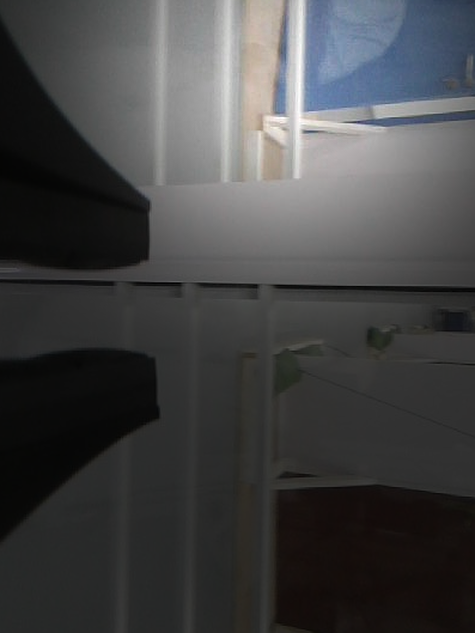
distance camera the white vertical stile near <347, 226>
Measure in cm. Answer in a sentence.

From the look of it, the white vertical stile near <347, 226> is 44 cm from the camera.

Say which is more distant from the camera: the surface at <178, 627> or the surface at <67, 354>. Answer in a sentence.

Comparing the surface at <178, 627> with the surface at <67, 354>, the object at greater depth is the surface at <178, 627>.

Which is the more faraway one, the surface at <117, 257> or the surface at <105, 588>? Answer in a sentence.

Checking the surface at <117, 257> against the surface at <105, 588>, the farther from the camera turns out to be the surface at <105, 588>.

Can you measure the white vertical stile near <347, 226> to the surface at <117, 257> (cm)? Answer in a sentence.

The segment joining the white vertical stile near <347, 226> and the surface at <117, 257> has a length of 36 cm.

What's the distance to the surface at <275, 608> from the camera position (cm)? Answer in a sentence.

The surface at <275, 608> appears at a camera distance of 49 cm.

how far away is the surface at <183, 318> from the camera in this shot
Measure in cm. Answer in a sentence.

From the lens, the surface at <183, 318> is about 49 cm away.

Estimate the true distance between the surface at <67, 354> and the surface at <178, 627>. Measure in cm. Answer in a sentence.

Going straight from the surface at <67, 354> to the surface at <178, 627> covers 48 cm.

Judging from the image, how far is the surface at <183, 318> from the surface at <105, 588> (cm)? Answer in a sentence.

A string stretched from the surface at <183, 318> to the surface at <105, 588> would measure 25 cm.

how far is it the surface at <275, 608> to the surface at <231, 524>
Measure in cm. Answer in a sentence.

The 3D distance between the surface at <275, 608> and the surface at <231, 524> comes to 8 cm.

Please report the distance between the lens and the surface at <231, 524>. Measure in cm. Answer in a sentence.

The estimated depth of the surface at <231, 524> from the camera is 48 cm.

